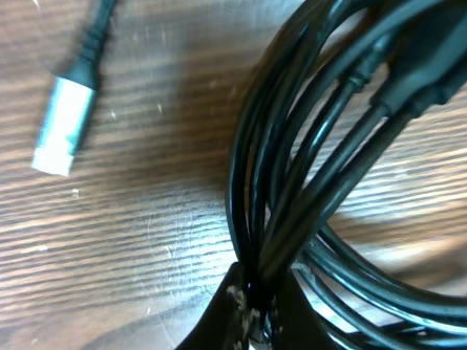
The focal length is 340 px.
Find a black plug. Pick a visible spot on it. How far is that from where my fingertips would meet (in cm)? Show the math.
Where the fingertips would meet: pixel (264, 282), depth ≈ 9.5 cm
Black plug: pixel (76, 82), depth ≈ 9.6 cm
Forward = object depth - fingertip depth = 9.6 - 9.5 = 0.1 cm
Right of the fingertips ≈ -5.3 cm
Down from the fingertips ≈ -5.6 cm
Total distance = √(forward² + right² + down²) = √(0.1² + (-5.3)² + (-5.6)²) = 7.7 cm
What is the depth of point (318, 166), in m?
0.10
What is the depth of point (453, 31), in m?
0.08
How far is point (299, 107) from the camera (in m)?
0.09
